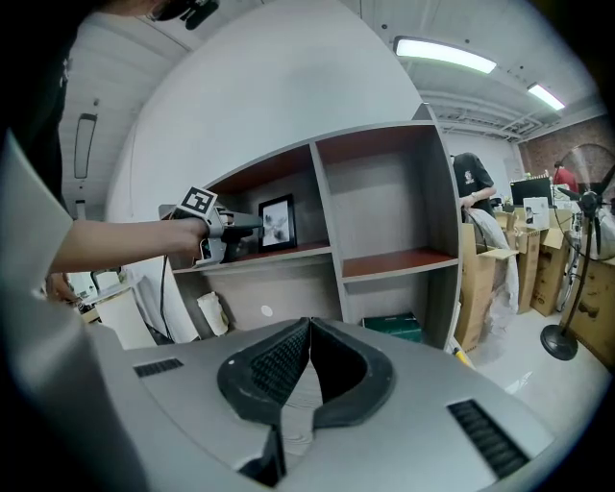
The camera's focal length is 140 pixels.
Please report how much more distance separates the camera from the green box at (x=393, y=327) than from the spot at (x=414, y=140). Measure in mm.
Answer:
Approximately 103 millimetres.
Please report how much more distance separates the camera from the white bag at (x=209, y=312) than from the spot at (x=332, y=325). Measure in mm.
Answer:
Approximately 416 millimetres.
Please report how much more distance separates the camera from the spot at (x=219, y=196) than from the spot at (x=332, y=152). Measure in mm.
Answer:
Approximately 87 millimetres.
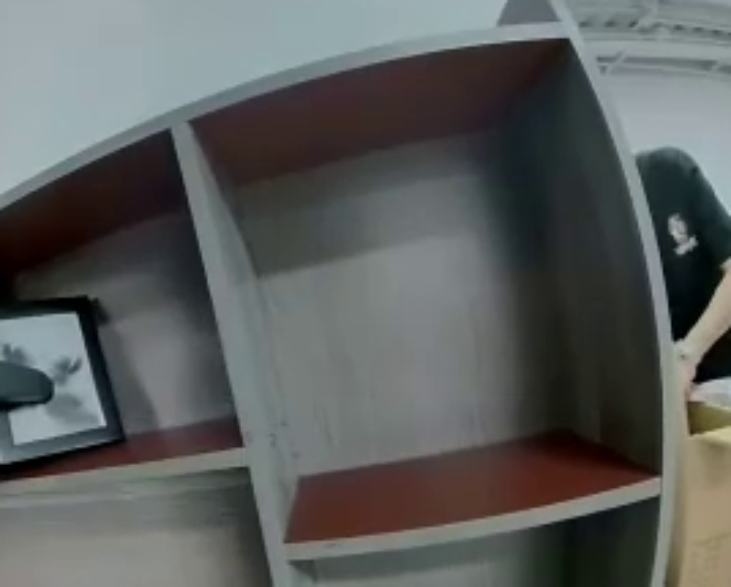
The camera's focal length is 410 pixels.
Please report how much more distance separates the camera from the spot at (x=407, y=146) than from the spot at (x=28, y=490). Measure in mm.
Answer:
Approximately 174 millimetres.
